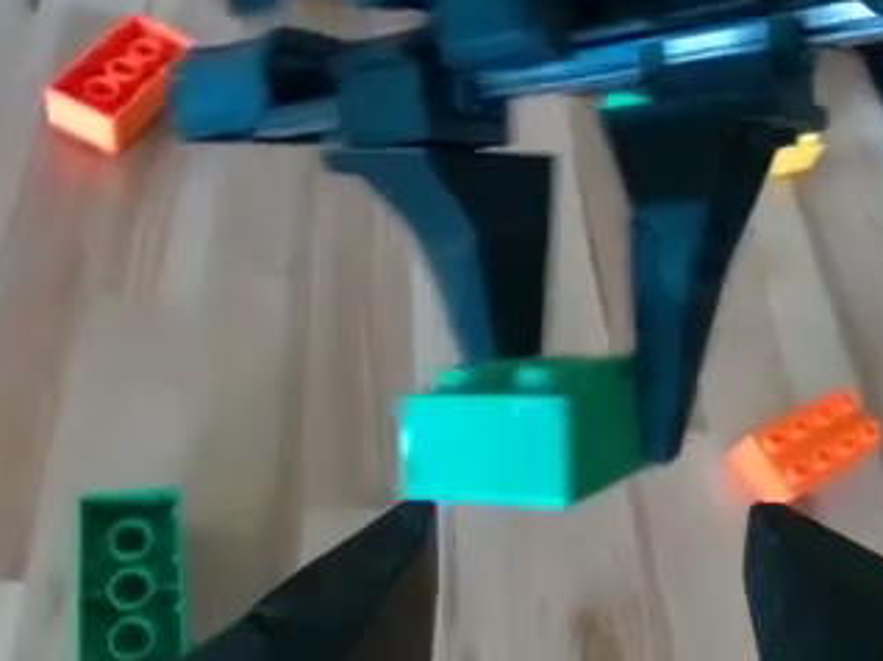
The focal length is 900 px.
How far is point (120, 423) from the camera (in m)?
0.334
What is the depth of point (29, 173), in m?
0.381
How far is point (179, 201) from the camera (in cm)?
39.5
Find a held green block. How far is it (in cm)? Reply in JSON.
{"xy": [517, 429], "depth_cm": 17.7}
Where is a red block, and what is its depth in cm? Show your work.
Position in the image: (120, 76)
Edges: (83, 52), (156, 112)
Apparent size = sqrt((156 - 83)^2 + (112 - 52)^2) = 94 px
True size ≈ 4.0 cm
Distance = focal length * true size / apparent size = 900 * 4.0 / 94 = 38.3 cm
